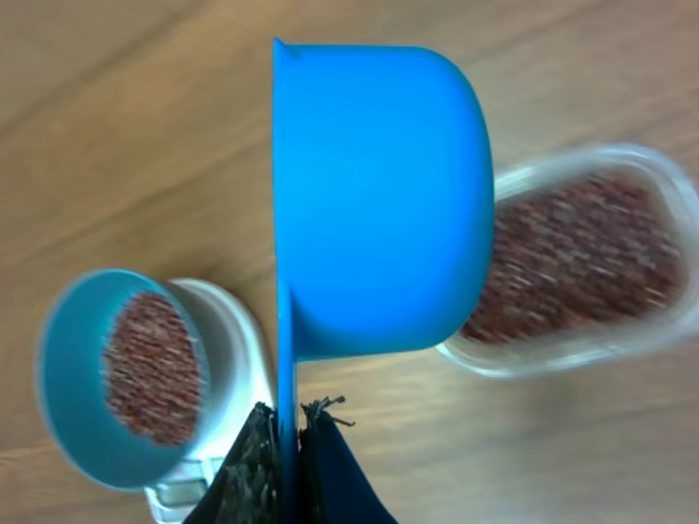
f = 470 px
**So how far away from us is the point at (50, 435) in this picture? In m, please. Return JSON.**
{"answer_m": 0.490}

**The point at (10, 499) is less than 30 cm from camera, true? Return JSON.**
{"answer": false}

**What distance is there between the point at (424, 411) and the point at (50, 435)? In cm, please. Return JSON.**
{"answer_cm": 41.3}

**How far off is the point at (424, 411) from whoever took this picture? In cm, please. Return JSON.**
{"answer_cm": 37.4}

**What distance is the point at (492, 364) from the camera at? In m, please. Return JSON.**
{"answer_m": 0.327}

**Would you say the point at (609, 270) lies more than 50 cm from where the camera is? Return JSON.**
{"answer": false}

